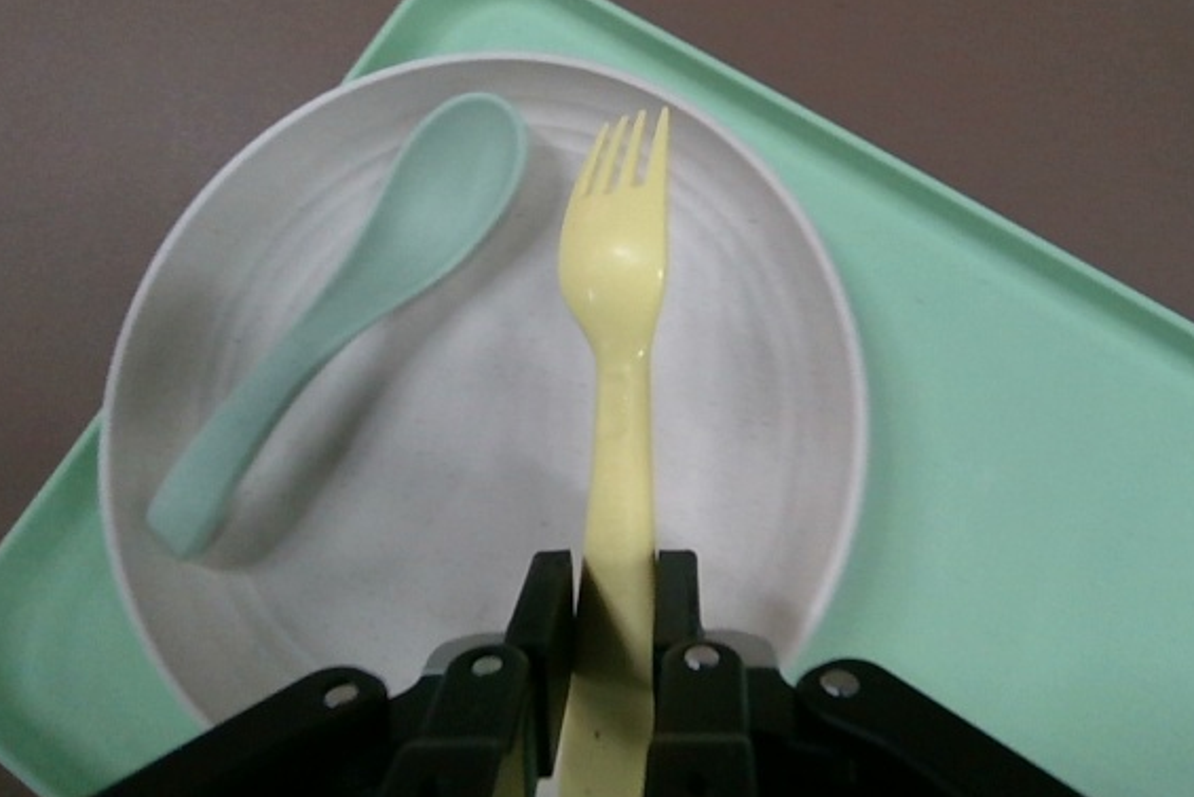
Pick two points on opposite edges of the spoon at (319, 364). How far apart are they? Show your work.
True size ~ 14.4 cm
Edges: (180, 558), (506, 105)
Apparent size = sqrt((506 - 180)**2 + (558 - 105)**2) = 558 px
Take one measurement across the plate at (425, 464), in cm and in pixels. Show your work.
True size ~ 19.3 cm
Edges: (104, 414), (854, 332)
Apparent size = sqrt((854 - 104)**2 + (414 - 332)**2) = 754 px
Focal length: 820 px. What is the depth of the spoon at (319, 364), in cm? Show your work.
Depth = focal length * true size / apparent size = 820 * 14.4 / 558 = 21.2 cm
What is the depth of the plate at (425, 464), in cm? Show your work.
Depth = focal length * true size / apparent size = 820 * 19.3 / 754 = 21.0 cm
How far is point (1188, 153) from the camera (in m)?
0.24
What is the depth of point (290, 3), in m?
0.27
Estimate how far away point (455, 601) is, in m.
0.22
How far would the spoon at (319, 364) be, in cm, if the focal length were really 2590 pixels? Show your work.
Depth = focal length * true size / apparent size = 2590 * 14.4 / 558 = 66.8 cm
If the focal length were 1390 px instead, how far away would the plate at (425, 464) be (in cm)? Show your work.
Depth = focal length * true size / apparent size = 1390 * 19.3 / 754 = 35.6 cm
